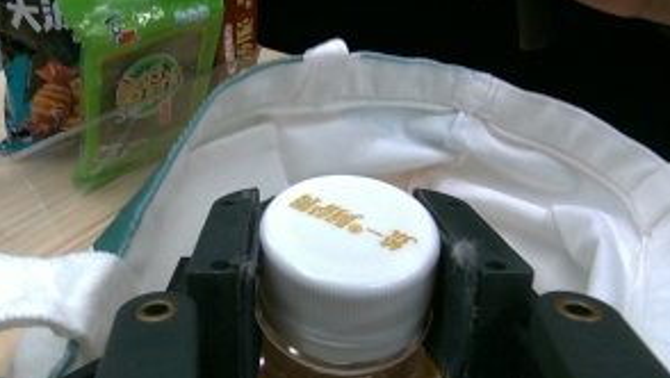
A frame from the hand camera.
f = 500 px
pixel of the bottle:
(349, 251)
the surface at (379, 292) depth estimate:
7.4 centimeters
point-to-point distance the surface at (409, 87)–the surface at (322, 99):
6.1 centimeters
